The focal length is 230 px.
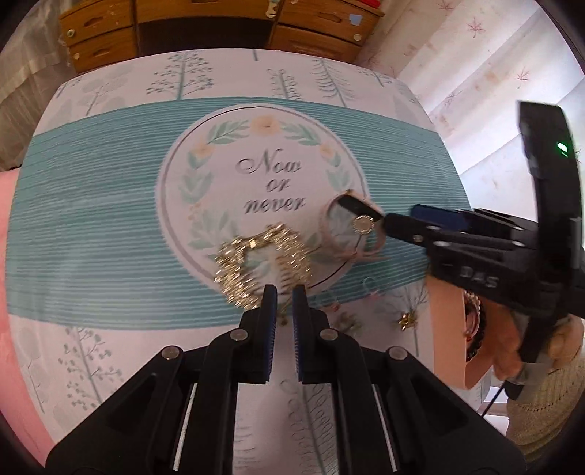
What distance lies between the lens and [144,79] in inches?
7.63

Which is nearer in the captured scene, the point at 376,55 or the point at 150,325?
the point at 150,325

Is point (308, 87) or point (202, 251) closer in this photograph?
point (202, 251)

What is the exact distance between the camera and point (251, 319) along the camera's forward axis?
0.089 metres

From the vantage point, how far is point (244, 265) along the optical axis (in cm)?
16.6

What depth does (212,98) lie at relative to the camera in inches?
8.15

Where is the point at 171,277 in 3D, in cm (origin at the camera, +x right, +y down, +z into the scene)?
(-8.6, 3.6, 15.0)

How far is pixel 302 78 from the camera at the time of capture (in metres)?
0.254

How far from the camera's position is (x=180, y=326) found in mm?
141

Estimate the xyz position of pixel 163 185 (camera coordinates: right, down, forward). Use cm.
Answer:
(-10.4, -3.8, 16.8)

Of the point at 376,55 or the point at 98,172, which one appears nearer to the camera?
the point at 98,172

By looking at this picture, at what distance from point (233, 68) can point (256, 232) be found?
0.223 meters

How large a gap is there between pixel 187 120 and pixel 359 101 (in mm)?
230

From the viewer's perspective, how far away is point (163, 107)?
0.189 meters

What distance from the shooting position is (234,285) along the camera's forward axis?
6.18 inches

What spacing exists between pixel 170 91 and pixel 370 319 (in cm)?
31.8

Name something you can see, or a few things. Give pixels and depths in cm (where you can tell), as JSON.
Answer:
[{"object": "pink-strapped watch", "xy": [351, 227], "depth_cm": 20.2}, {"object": "gold chain bracelet", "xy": [263, 263]}, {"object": "pink box", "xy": [450, 329], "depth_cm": 17.0}, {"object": "gold charm", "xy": [408, 320], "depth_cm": 18.9}]

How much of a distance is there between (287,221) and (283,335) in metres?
0.093
